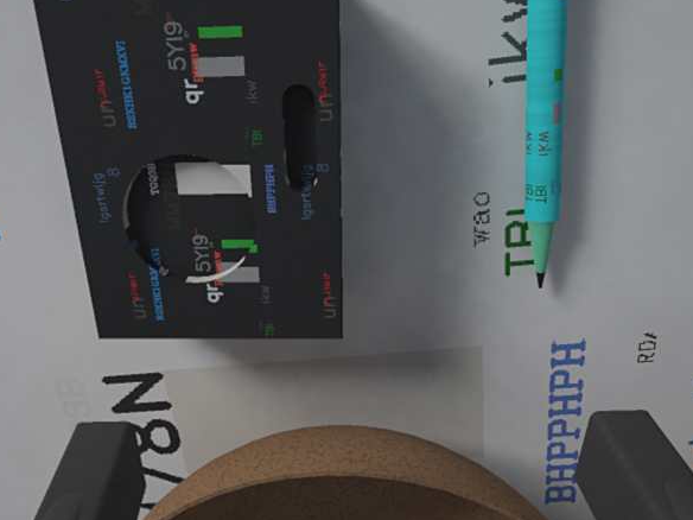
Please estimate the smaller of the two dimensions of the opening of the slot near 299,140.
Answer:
Approximately 9 millimetres.
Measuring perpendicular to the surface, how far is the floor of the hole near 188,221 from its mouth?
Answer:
Approximately 4 millimetres.
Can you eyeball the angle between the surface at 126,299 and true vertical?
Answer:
Approximately 90°.
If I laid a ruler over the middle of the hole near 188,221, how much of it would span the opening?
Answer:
Approximately 38 millimetres.
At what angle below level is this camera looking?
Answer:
Approximately 68°.
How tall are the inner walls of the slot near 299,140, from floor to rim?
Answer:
Approximately 5 millimetres.
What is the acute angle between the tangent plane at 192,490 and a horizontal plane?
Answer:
Approximately 84°.
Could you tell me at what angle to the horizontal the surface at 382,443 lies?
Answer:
Approximately 73°.
